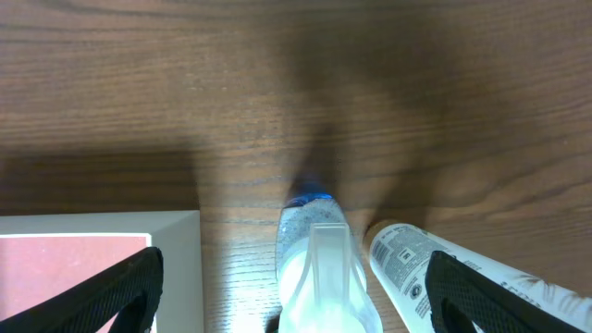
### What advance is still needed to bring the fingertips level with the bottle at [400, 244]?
Close to 3.6 inches.

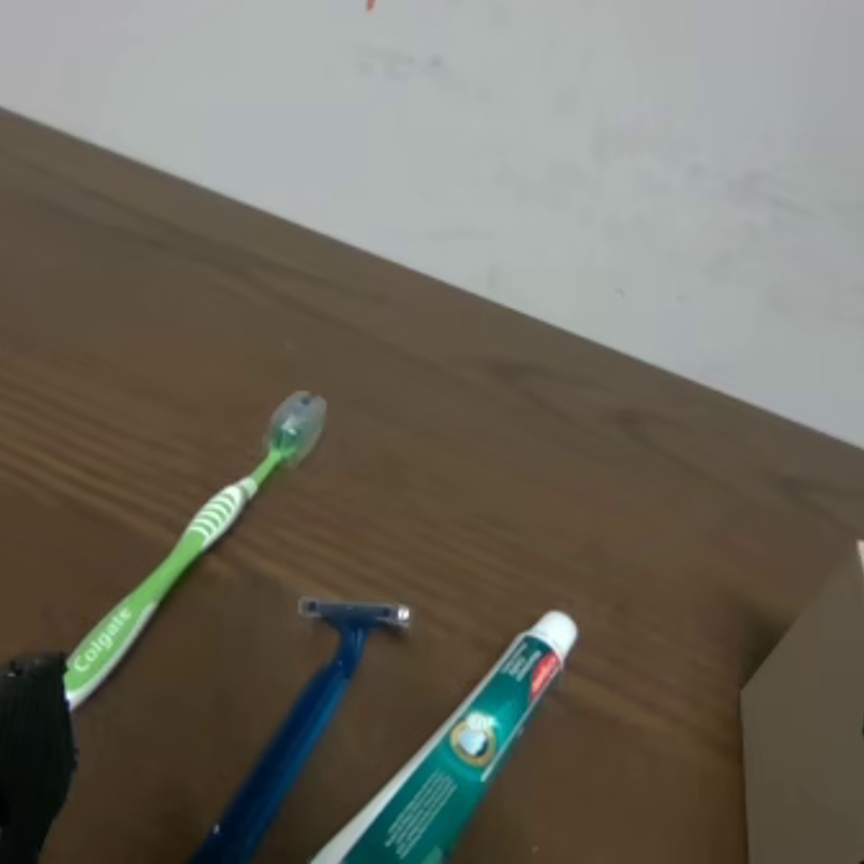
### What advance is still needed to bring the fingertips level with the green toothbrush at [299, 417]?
Close to 11.1 inches.

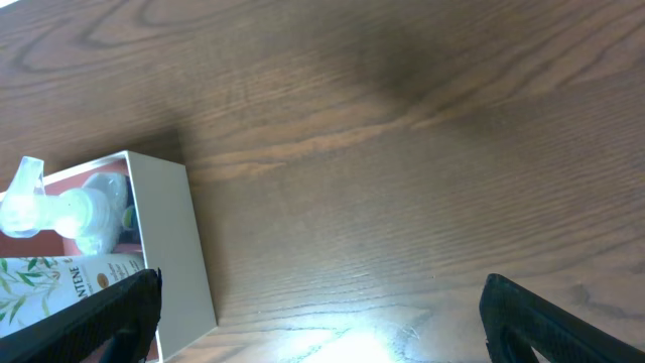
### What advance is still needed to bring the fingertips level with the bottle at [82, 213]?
Close to 6.0 inches.

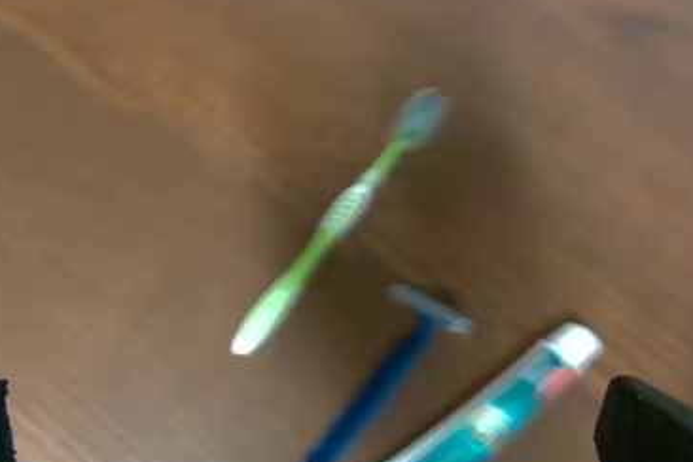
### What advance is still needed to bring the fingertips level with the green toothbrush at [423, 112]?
Close to 12.0 inches.

